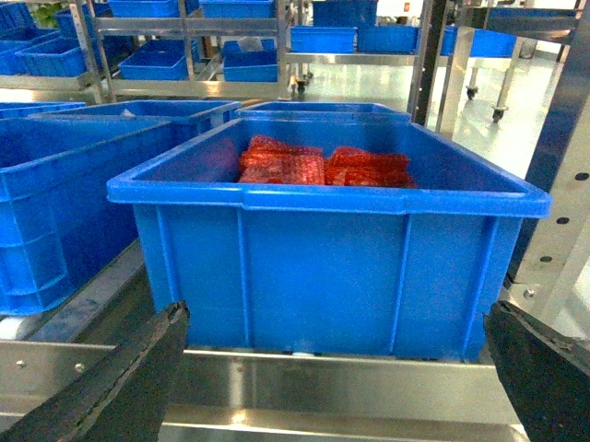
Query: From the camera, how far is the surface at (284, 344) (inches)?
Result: 14.1 in
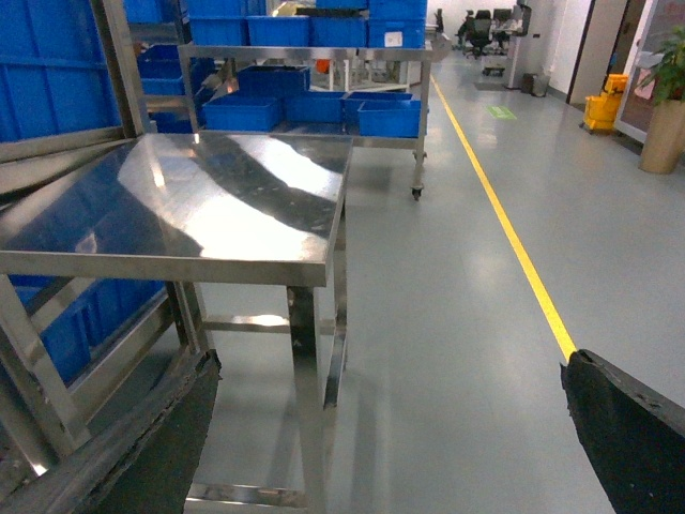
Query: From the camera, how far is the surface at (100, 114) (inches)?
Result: 41.3 in
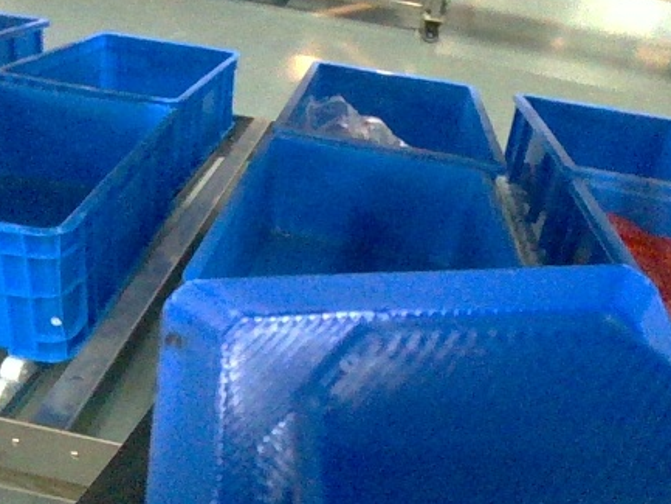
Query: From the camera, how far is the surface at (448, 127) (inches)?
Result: 52.5 in
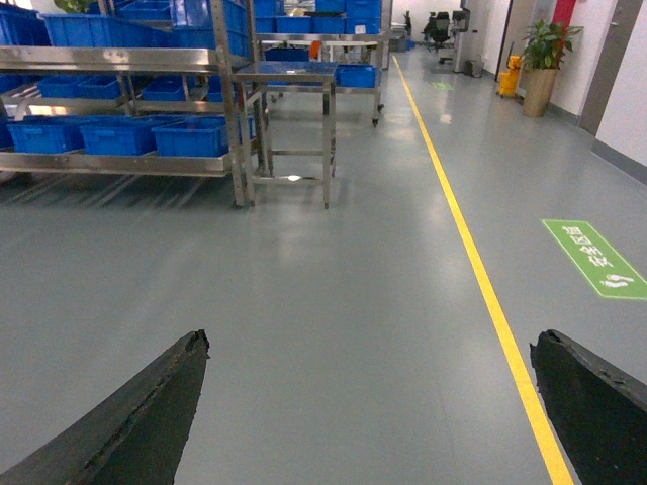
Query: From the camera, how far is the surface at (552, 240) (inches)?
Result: 86.3 in
